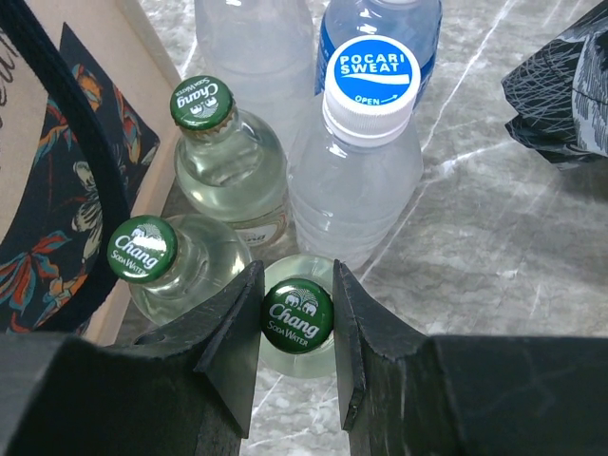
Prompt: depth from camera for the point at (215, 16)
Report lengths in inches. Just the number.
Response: 7.1

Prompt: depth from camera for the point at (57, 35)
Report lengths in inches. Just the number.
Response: 6.9

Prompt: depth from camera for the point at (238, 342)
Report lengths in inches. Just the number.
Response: 2.9

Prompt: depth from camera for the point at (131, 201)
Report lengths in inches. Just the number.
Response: 11.0

